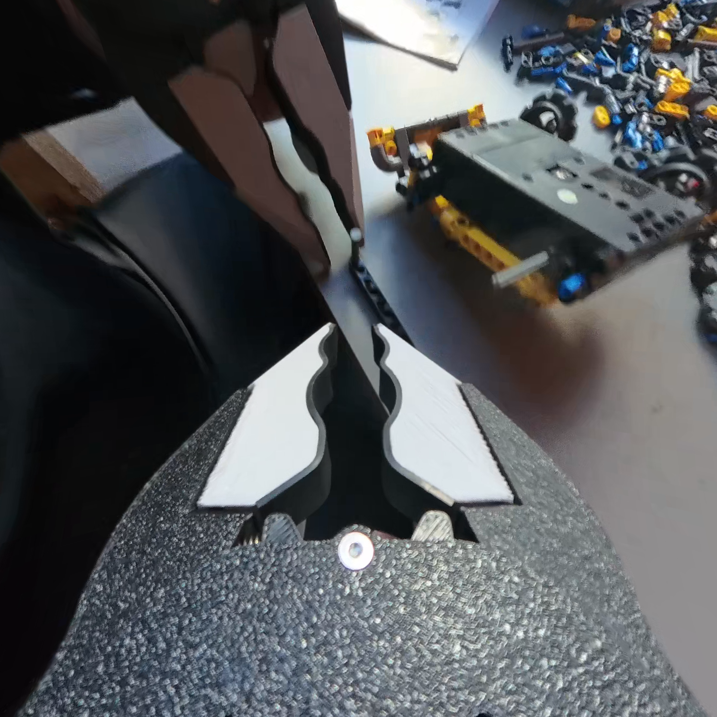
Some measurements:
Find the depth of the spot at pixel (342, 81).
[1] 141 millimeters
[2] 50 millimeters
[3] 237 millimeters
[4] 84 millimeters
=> [1] 141 millimeters
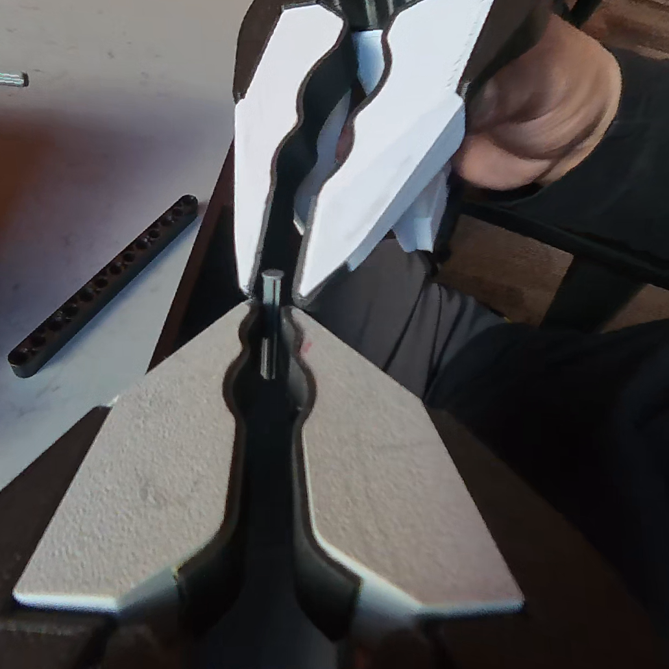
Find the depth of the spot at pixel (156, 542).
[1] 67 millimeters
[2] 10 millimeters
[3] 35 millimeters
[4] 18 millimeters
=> [1] 67 millimeters
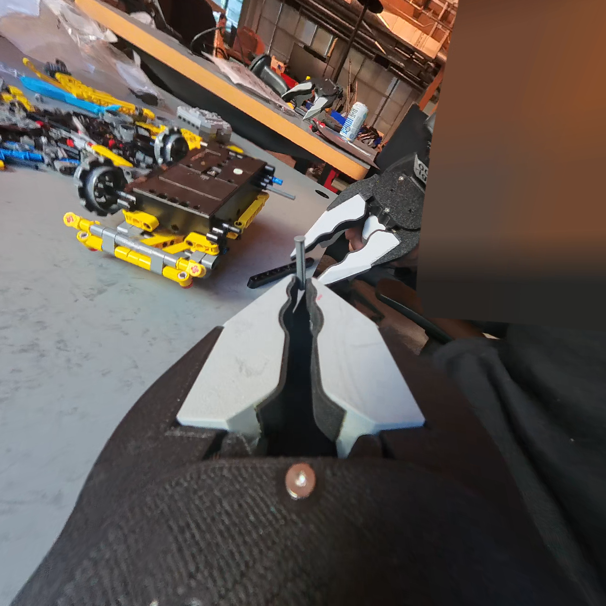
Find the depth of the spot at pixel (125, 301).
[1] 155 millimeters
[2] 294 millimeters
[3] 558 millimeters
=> [1] 155 millimeters
